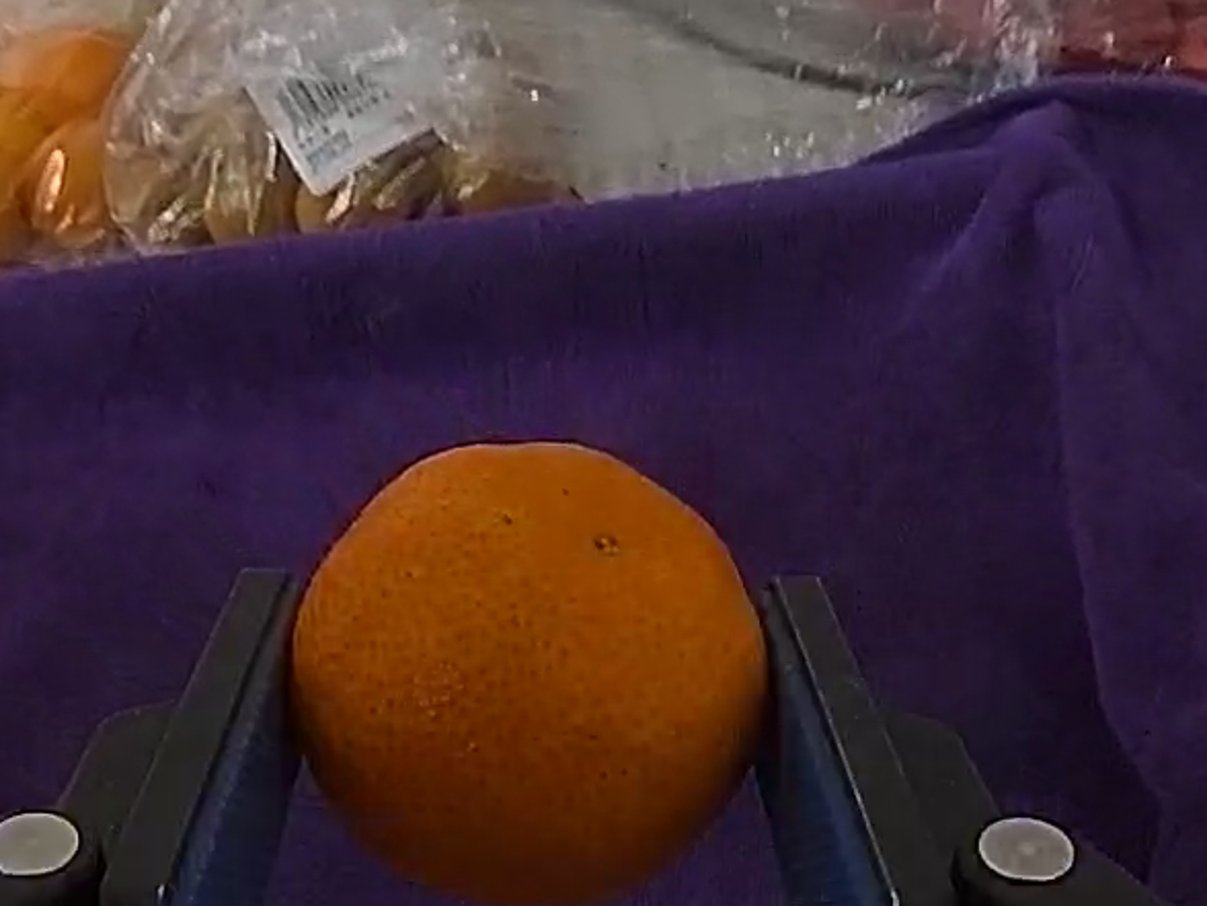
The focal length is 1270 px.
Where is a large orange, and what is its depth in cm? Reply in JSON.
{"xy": [522, 652], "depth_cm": 9.4}
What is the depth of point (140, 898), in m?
0.070
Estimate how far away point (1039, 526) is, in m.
0.195
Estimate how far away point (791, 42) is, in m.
0.272
